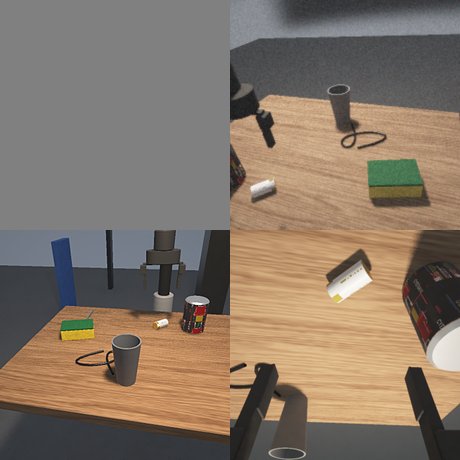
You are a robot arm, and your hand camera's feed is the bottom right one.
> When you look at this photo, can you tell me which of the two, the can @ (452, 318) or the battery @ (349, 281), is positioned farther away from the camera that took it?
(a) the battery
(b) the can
a
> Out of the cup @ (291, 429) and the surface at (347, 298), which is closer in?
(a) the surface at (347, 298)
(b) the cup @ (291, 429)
a
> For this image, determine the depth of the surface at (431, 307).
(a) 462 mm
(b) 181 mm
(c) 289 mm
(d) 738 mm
b
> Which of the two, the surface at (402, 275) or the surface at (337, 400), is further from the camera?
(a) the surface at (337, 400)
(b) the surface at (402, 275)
a
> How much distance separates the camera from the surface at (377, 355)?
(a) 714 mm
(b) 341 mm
b
